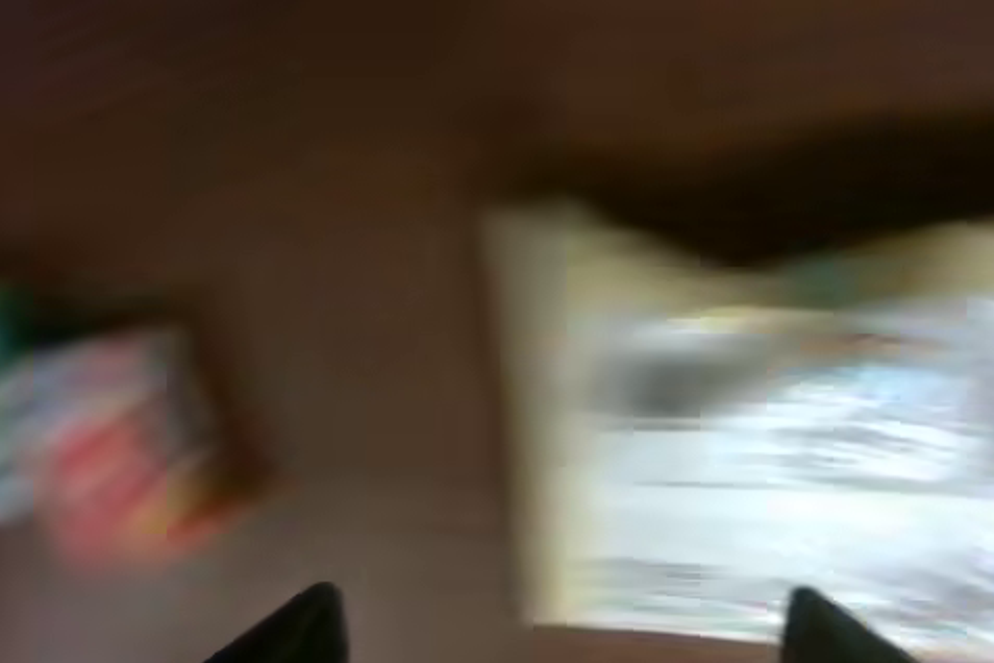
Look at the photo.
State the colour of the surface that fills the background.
The surface is dark brown.
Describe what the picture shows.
A very blurry view of a dark brown surface shows a large pale, shiny rectangular item with a yellowish border on the right, a small multicoloured item on the left, and two dark gripper tips at the bottom edge.
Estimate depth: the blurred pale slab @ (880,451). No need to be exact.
around 20 cm
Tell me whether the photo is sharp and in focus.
No, the photo is heavily blurred.
